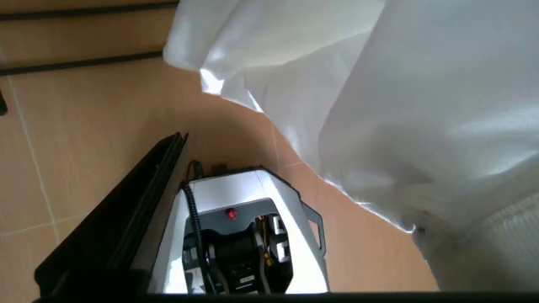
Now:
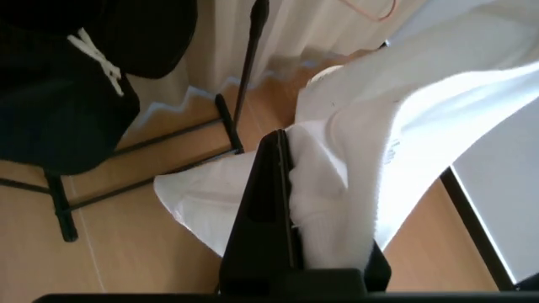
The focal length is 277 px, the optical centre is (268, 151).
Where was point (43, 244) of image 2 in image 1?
out of view
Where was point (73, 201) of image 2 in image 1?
[2, 65]
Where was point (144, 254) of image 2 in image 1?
[91, 146]
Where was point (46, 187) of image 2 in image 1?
out of view
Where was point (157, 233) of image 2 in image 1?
[109, 125]
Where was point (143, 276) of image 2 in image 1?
[88, 170]
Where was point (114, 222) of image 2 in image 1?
[55, 102]
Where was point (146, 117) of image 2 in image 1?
out of view
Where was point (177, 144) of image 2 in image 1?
[146, 21]
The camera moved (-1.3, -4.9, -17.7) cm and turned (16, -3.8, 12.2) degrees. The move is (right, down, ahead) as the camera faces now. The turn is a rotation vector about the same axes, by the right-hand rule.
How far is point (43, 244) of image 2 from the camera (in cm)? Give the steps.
In image 1: out of view, so can't triangulate
Estimated depth ≈ 111.0 cm
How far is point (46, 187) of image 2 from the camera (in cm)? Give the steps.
In image 1: out of view, so can't triangulate
Estimated depth ≈ 114.6 cm
